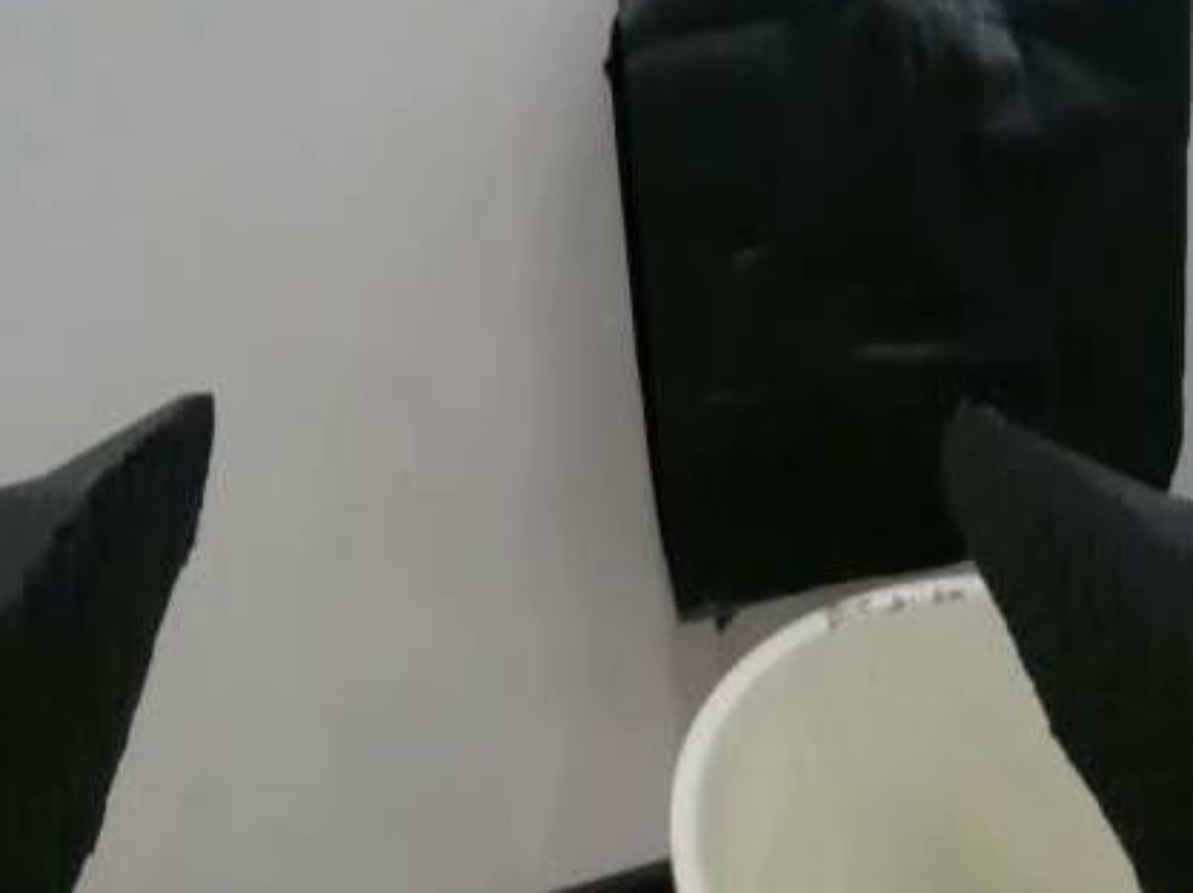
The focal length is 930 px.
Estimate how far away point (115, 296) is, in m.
0.519
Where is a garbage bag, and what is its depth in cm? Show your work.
Pixel: (899, 67)
Edges: (622, 176), (1185, 176)
Size in pixels = 1185 − 622 = 563 px
Actual size ≈ 30.6 cm
Depth = focal length × actual size ÷ size in pixels = 930 × 30.6 ÷ 563 = 50.5 cm
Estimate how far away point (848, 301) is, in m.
0.512
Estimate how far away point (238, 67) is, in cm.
50.6
